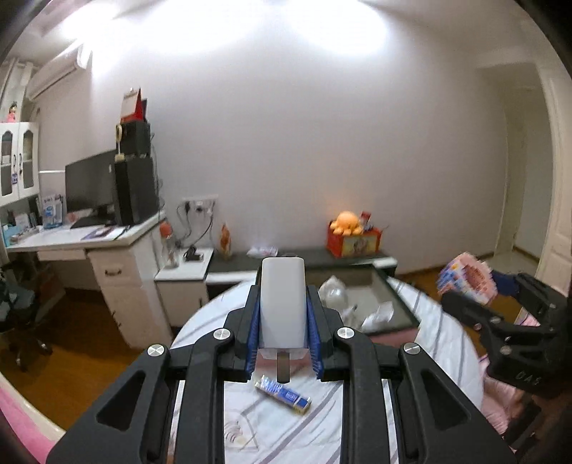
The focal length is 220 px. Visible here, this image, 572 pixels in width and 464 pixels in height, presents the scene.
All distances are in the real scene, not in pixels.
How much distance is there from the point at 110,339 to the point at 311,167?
1.787m

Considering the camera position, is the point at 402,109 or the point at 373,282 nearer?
the point at 373,282

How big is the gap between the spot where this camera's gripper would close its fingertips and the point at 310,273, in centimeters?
37.5

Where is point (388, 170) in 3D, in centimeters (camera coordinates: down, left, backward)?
(-47.2, -80.0, -143.1)

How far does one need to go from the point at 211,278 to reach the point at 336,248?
0.777 m

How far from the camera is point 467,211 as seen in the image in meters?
1.668

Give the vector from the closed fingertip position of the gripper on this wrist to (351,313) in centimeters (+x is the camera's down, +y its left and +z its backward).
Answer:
(11.3, -13.5, -24.6)

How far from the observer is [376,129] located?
1323 mm

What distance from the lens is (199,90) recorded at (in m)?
1.098

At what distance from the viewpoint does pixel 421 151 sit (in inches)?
55.71

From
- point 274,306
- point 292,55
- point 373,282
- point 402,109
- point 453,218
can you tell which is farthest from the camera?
point 453,218

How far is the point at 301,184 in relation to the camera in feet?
4.543

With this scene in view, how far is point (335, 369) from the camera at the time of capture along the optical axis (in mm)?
61

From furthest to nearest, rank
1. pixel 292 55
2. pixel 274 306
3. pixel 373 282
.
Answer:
pixel 292 55 > pixel 373 282 > pixel 274 306

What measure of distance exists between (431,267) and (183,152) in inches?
92.02

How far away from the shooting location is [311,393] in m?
0.241

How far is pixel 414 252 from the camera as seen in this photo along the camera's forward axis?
1691 millimetres

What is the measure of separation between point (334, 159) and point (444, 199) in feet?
3.850

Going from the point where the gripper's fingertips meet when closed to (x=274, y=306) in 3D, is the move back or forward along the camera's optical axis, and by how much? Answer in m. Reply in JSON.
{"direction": "back", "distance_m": 0.040}

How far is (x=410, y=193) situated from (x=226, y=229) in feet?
4.629

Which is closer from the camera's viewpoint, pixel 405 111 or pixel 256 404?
pixel 256 404

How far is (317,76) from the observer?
1161 millimetres

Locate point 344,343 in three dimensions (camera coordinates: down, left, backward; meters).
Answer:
(0.038, -0.022, -0.067)

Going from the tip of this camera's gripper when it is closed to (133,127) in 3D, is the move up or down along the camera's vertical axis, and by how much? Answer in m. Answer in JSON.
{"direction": "up", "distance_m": 0.608}

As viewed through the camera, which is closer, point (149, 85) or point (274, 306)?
point (274, 306)

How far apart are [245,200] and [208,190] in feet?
0.800

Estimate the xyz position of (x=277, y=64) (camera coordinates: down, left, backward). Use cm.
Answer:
(-109.4, 1.2, -110.2)
